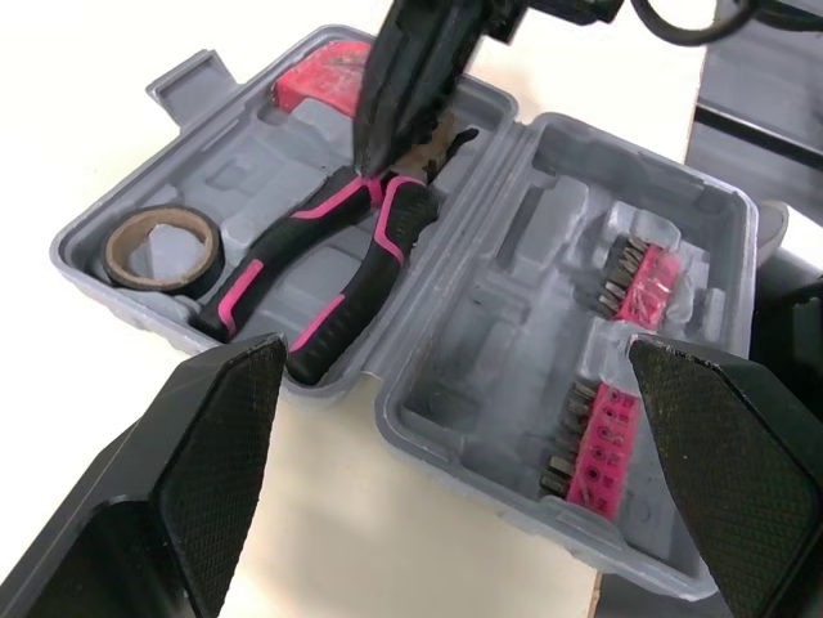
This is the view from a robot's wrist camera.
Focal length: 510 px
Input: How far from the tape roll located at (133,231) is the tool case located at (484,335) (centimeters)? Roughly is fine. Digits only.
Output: 14
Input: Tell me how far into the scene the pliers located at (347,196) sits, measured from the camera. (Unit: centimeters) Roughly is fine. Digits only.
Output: 21
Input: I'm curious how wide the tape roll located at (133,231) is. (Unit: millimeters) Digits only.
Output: 43
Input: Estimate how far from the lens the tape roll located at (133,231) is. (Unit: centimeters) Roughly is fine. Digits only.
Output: 20
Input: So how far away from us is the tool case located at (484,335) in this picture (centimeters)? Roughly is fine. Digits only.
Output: 20
